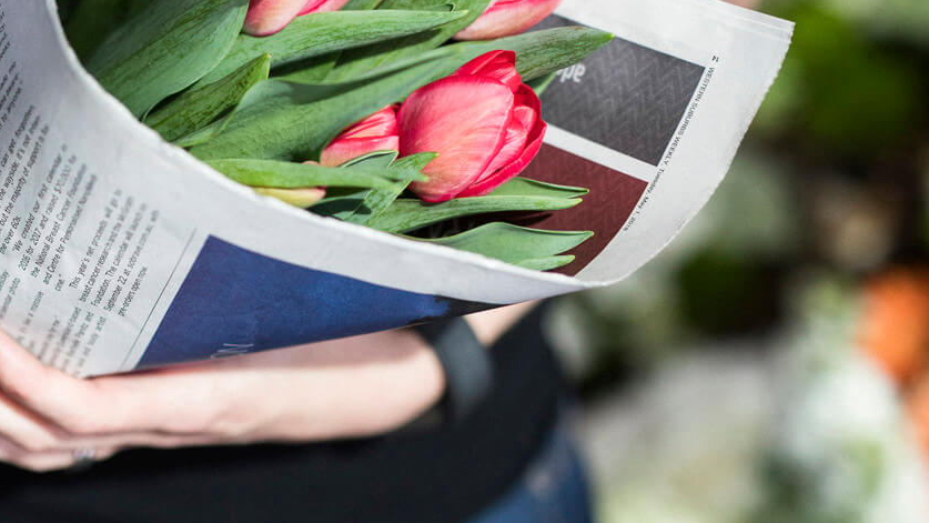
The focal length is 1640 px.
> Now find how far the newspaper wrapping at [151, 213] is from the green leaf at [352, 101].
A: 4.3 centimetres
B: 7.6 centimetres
B
